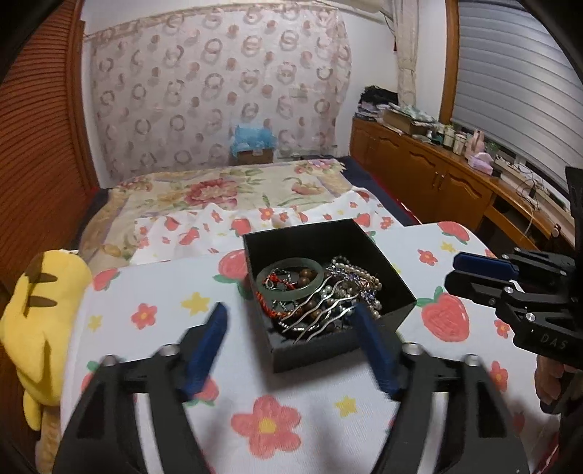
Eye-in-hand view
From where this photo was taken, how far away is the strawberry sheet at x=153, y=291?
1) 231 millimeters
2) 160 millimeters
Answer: 1
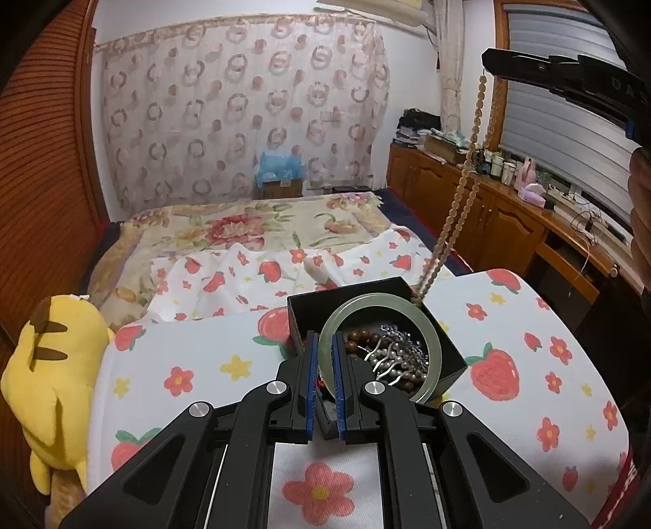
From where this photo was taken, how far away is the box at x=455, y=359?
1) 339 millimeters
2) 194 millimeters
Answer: 2
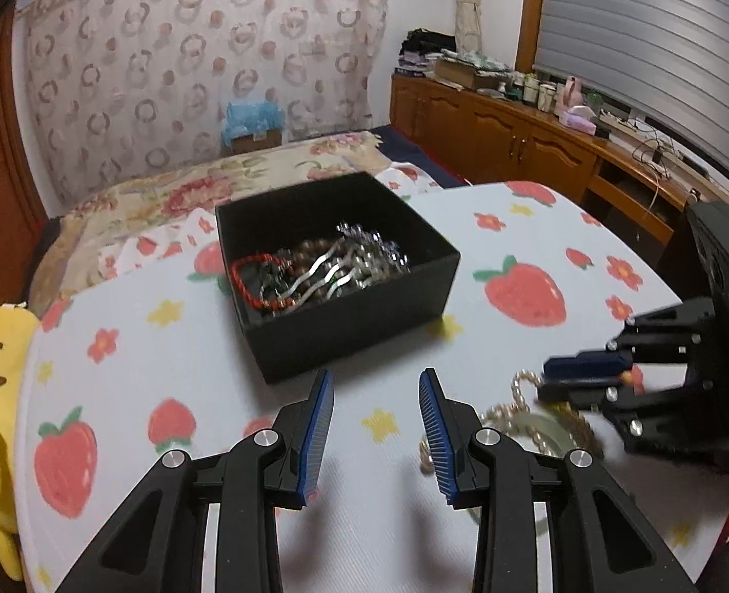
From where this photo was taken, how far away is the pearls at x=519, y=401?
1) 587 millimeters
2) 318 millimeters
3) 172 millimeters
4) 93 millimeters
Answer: 3
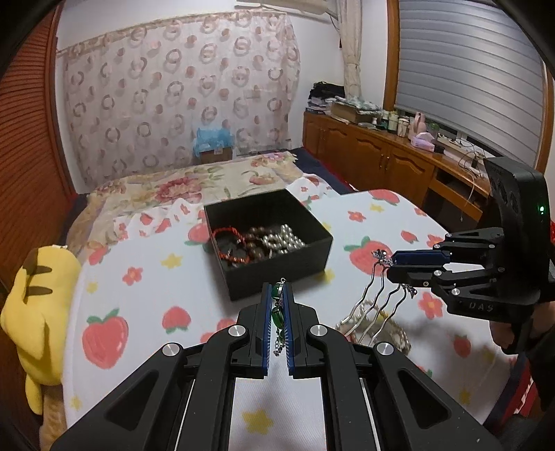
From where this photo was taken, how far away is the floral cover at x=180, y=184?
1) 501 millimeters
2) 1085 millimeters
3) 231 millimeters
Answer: 2
